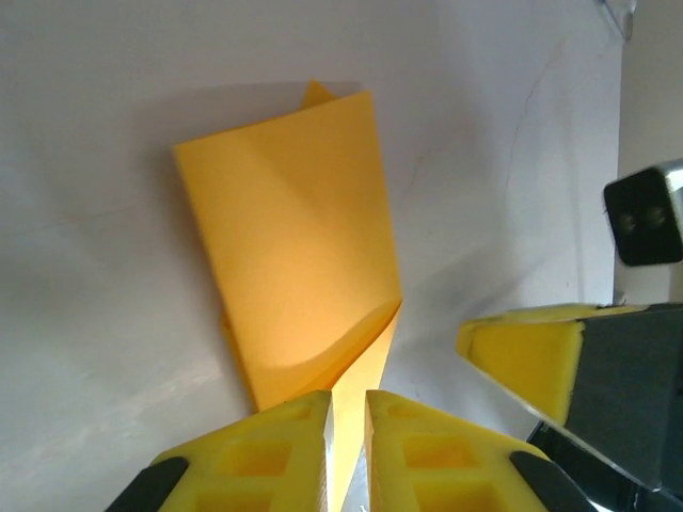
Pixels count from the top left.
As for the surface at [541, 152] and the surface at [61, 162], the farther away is the surface at [541, 152].
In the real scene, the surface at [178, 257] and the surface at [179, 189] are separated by 0.8in, point to point.
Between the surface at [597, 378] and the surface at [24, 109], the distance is 7.1in.
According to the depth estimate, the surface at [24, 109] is 3.9in from the camera.
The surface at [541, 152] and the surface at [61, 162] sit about 12.8in from each other.
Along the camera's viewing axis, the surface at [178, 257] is 5.2in out.
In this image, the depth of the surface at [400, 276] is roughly 8.4in.
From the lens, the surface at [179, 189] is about 5.1in away.
